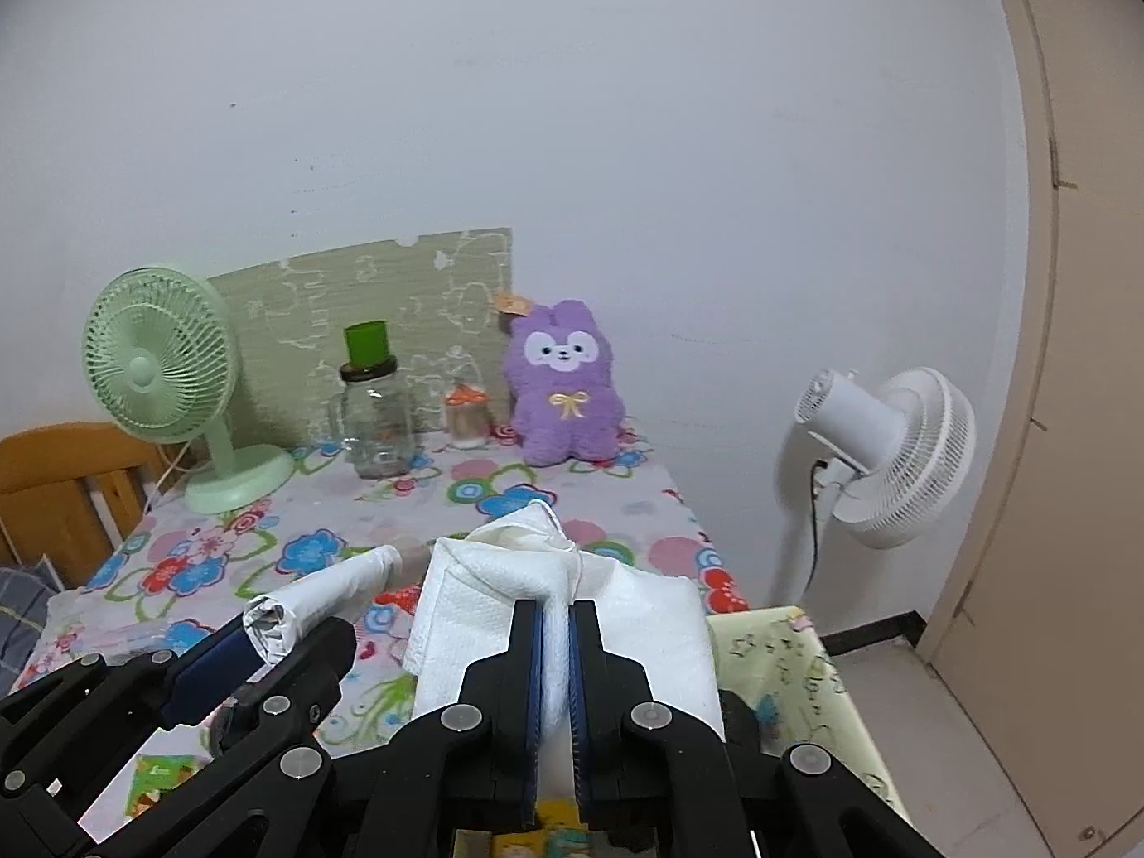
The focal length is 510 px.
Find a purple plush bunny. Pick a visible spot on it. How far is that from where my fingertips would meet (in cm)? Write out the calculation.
Where the fingertips would meet: at (555, 629), depth ≈ 12.9 cm
Purple plush bunny: at (566, 385), depth ≈ 60.3 cm
Forward = object depth − fingertip depth = 60.3 − 12.9 = 47.4 cm
Right of the fingertips ≈ 1.7 cm
Down from the fingertips ≈ -16.0 cm
Distance = √(forward² + right² + down²) = √(47.4² + 1.7² + (-16.0)²) = 50.1 cm
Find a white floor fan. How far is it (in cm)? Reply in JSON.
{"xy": [895, 451], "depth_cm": 60.3}
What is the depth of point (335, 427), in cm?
72.1
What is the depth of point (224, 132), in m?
0.477
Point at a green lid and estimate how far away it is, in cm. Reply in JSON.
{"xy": [368, 344], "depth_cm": 54.6}
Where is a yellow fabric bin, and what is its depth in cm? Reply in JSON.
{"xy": [796, 667], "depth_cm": 23.1}
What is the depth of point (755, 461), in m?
0.830
